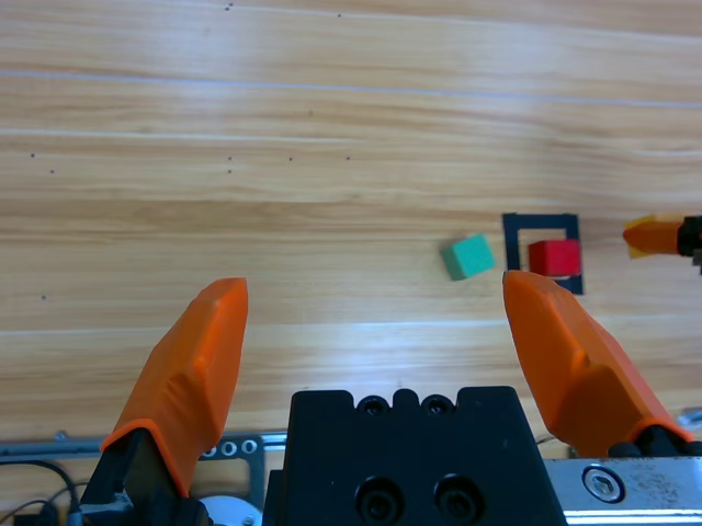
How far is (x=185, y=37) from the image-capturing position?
0.51m

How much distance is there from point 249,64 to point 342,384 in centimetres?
38.9

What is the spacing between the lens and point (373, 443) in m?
0.07

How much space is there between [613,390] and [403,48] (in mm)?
540

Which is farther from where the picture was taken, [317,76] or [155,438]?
[317,76]

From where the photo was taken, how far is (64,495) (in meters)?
0.43

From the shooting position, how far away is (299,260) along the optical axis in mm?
489

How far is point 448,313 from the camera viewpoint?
50.3cm

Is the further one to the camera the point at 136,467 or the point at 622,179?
the point at 622,179

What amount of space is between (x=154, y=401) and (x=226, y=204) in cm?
42.6

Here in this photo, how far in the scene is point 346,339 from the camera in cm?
48.4

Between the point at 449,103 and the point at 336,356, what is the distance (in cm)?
33.9

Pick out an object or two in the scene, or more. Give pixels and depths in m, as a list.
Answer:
- green cube [470, 255]: 0.472 m

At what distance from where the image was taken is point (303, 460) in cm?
6.9

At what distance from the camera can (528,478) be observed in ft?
0.21

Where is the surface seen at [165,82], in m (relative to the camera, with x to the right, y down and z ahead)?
(-0.214, -0.213, 0.495)

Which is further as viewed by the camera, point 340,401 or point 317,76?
point 317,76

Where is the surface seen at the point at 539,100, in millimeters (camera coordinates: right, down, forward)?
(244, -215, 553)
